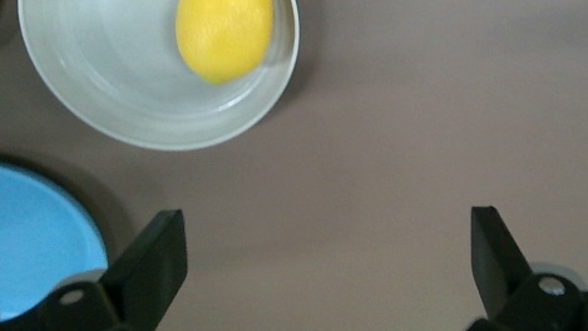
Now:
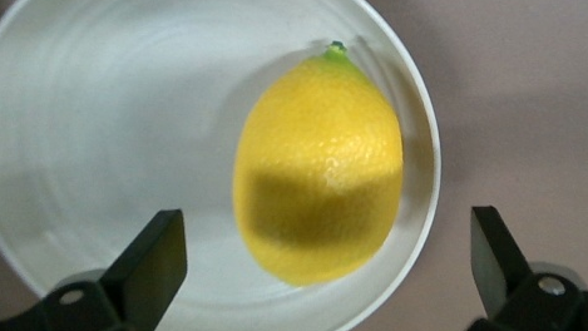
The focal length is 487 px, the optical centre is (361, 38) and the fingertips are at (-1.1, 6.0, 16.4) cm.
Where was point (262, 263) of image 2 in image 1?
[193, 68]
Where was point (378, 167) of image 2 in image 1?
[252, 12]
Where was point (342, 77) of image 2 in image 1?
out of view
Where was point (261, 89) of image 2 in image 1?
out of view
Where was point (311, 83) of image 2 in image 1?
out of view
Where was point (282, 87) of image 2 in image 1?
out of view
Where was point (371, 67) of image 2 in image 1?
out of view
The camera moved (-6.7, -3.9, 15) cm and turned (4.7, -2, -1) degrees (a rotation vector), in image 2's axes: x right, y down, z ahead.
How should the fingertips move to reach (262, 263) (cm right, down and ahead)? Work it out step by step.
In image 1: (193, 68)
Lens distortion: small
With the camera's turn undone = (193, 68) rotated by (-4.7, 2, 1) degrees = (210, 105)
Parallax in y = 105 - 263 = -158 px
Pixels from centre = 105 - 38 = 67 px
Depth = (focal length × move down - pixels from centre × move ahead) / parallax = (487 × (-3.9) - 67 × 15) / (-158) = (-1899.3 - 1005) / (-158) = -2904.3 / (-158) = 18.4 cm
Right of the camera = (x - centre x) × depth / focal length = (262 - 361) × 18.4 / 487 = -3.7 cm
Down from the camera = (y - centre y) × depth / focal length = (263 - 38) × 18.4 / 487 = 8.5 cm
From the fingertips = (right, down, depth) - fingertips = (-3.7, 8.5, 18.4) - (-1.1, 6.0, 16.4) = (-2.6, 2.5, 2.0) cm
Between the fingers? no
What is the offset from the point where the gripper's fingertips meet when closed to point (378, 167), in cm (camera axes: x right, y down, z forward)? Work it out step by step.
In image 1: (252, 12)
Lens distortion: small
With the camera's turn undone = (252, 12) rotated by (-4.7, 2, 1) degrees = (270, 50)
Parallax in y = 50 - 167 = -117 px
Pixels from centre = 50 - 38 = 12 px
Depth = (focal length × move down - pixels from centre × move ahead) / parallax = (487 × (-3.9) - 12 × 15) / (-117) = (-1899.3 - 180) / (-117) = -2079.3 / (-117) = 17.8 cm
Right of the camera = (x - centre x) × depth / focal length = (378 - 361) × 17.8 / 487 = 0.6 cm
Down from the camera = (y - centre y) × depth / focal length = (167 - 38) × 17.8 / 487 = 4.7 cm
From the fingertips = (right, down, depth) - fingertips = (0.6, 4.7, 17.8) - (-1.1, 6.0, 16.4) = (1.7, -1.3, 1.4) cm
Between the fingers? no
